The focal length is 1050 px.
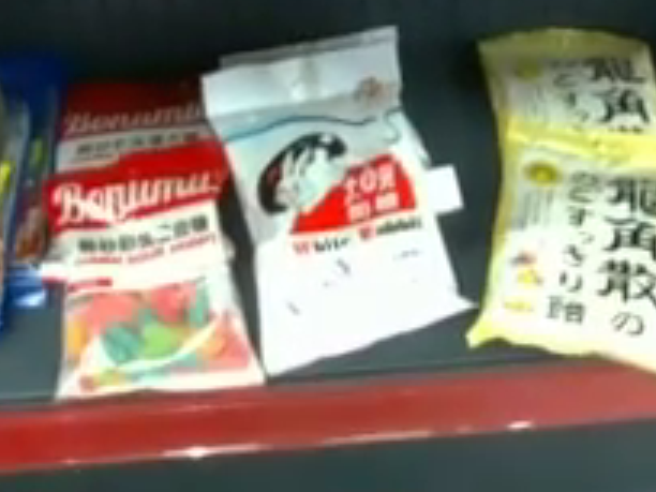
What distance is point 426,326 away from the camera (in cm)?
67.4

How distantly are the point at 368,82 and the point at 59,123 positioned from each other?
231mm

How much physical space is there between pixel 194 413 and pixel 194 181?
14.9cm

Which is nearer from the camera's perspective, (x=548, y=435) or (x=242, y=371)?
(x=242, y=371)

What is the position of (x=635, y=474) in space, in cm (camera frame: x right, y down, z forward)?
(29.3, 21.6, 103.9)

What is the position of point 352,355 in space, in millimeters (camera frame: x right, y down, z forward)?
(15, 67, 668)

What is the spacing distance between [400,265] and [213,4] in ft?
0.828

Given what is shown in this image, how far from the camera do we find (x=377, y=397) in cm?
66.3

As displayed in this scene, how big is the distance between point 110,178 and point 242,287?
0.379ft

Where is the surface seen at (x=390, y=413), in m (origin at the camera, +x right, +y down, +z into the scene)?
(0.039, 0.103, 0.671)

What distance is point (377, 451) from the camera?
1050mm

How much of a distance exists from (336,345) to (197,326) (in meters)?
0.086

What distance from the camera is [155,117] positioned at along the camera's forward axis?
30.54 inches

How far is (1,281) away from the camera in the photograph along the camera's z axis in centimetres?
67.9

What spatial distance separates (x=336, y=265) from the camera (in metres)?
0.679

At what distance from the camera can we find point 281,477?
3.399 feet

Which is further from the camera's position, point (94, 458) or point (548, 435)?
point (548, 435)

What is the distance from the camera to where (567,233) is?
0.696m

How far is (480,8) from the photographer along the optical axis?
805 millimetres

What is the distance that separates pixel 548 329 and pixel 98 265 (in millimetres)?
283
